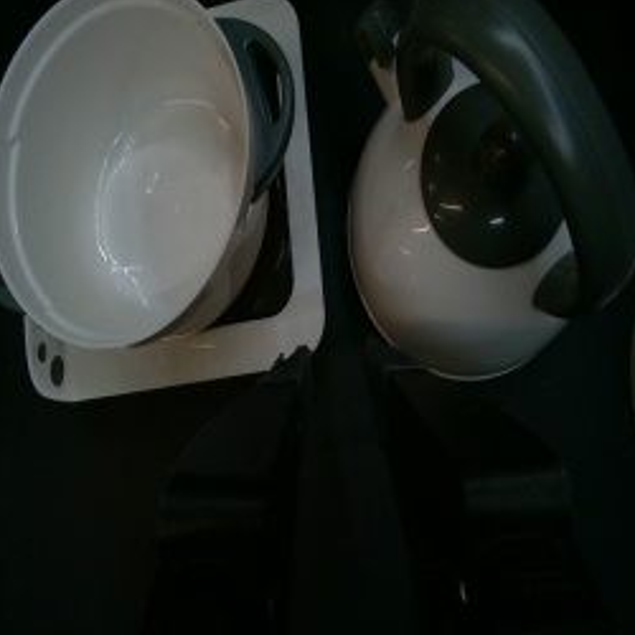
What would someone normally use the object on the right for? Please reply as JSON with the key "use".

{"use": "boiling water"}

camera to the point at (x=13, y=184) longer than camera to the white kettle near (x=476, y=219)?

Yes

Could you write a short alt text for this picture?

A dim view past two dark gripper fingers of a white bowl-like container with a grey handle on a pale flat board, next to a white kettle.

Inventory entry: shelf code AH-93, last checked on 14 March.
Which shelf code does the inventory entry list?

The inventory entry lists shelf code AH-93.

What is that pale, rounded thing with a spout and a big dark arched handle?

It is a kettle.

